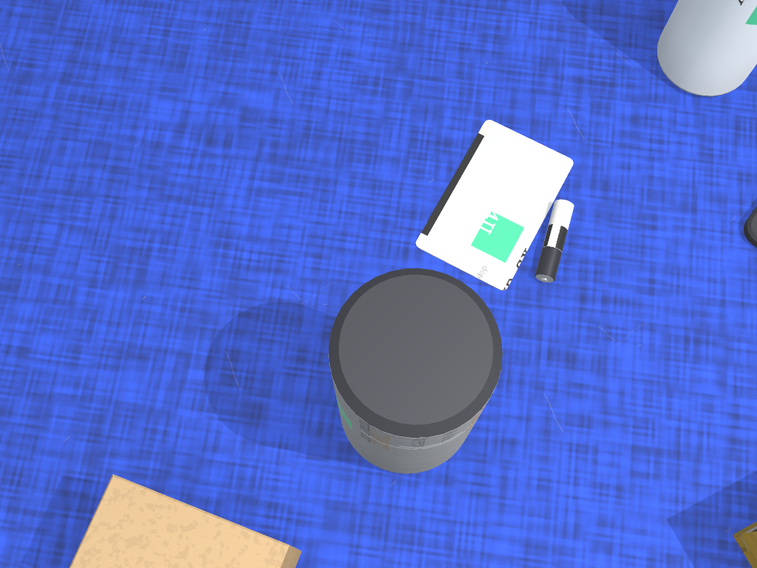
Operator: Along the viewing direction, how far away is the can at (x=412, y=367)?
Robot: 344 millimeters
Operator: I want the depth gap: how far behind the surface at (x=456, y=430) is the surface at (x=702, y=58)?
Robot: 135 millimeters
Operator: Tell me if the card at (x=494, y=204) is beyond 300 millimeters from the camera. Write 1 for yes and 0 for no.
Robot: 1
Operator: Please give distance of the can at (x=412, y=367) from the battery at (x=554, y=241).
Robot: 165 millimeters
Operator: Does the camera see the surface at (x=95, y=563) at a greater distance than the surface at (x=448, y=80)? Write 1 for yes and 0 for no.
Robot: 0
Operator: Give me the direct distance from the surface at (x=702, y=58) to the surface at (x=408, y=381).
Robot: 262 millimeters
